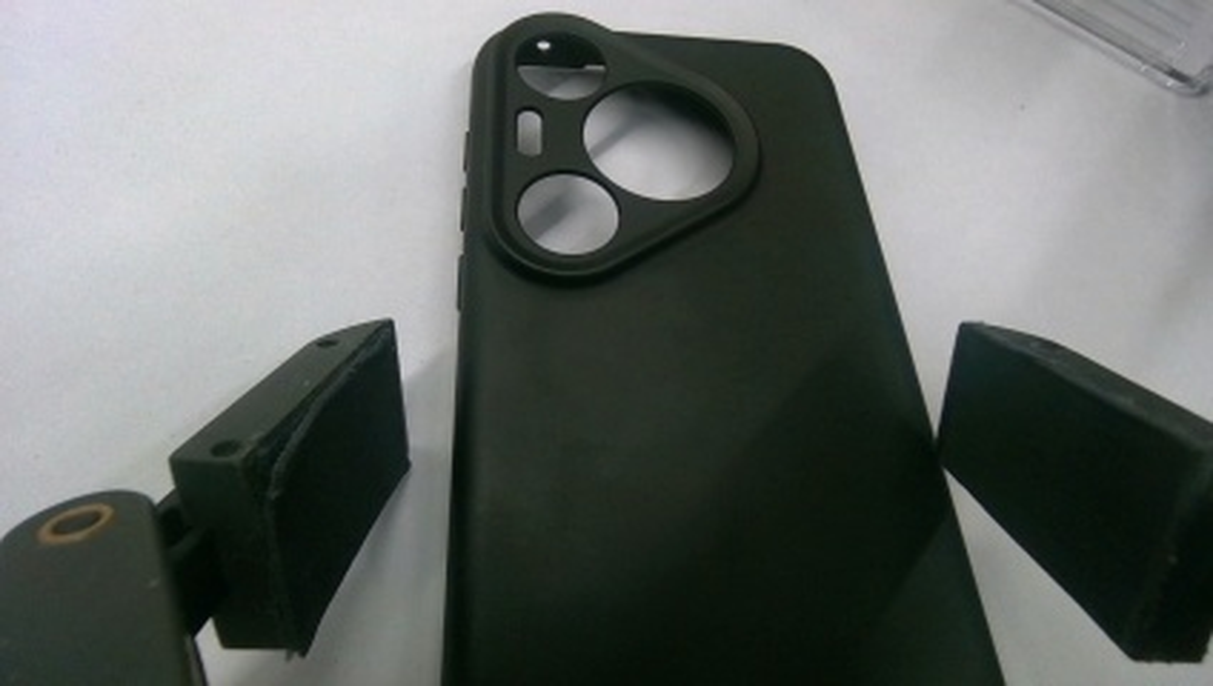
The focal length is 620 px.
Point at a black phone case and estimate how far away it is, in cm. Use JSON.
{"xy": [705, 535], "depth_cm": 8.8}
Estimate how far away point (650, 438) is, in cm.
9.3
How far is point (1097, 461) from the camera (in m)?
0.063
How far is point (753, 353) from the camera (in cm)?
10.2
